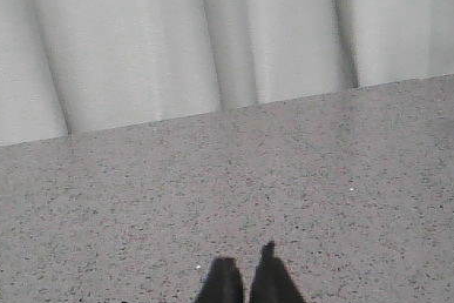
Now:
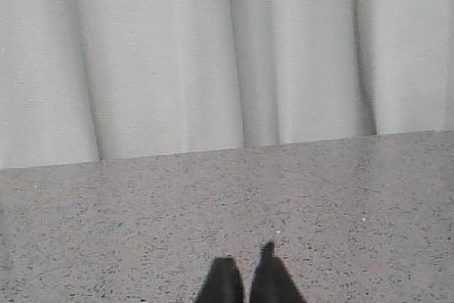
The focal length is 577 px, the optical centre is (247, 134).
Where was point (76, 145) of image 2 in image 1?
[42, 119]
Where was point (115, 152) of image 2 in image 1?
[85, 123]
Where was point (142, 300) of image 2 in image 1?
[123, 302]
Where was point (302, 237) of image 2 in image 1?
[288, 215]
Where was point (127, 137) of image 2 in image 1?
[96, 108]
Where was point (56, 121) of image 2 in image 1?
[17, 97]
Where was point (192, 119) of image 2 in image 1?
[164, 85]
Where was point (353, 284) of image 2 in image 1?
[345, 268]
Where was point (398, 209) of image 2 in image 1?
[386, 175]
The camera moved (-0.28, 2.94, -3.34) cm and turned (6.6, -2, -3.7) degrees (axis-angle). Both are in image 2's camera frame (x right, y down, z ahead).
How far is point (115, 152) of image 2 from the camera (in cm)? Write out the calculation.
Same point in image 1: (85, 123)
Lens distortion: small
Corrected for the turn = (85, 123) rotated by (-6.6, 2, 3.7) degrees = (105, 180)
Shift in y = 180 − 152 = 28 px
Pixels from centre = 180 − 134 = 46 px
Depth = (focal length × move down − pixels from centre × move ahead) / shift = (577 × 2.94 − 46 × (-3.34)) / 28 = (1696.38 − (-153.64)) / 28 = 1850.02 / 28 = 66.1 cm
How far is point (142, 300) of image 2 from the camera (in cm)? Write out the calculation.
Same point in image 1: (123, 302)
Lens distortion: small
Corrected for the turn = (123, 302) rotated by (-6.6, 2, 3.7) degrees = (126, 367)
Shift in y = 367 − 300 = 67 px
Pixels from centre = 367 − 134 = 233 px
Depth = (focal length × move down − pixels from centre × move ahead) / shift = (577 × 2.94 − 233 × (-3.34)) / 67 = (1696.38 − (-778.22)) / 67 = 2474.6 / 67 = 36.9 cm
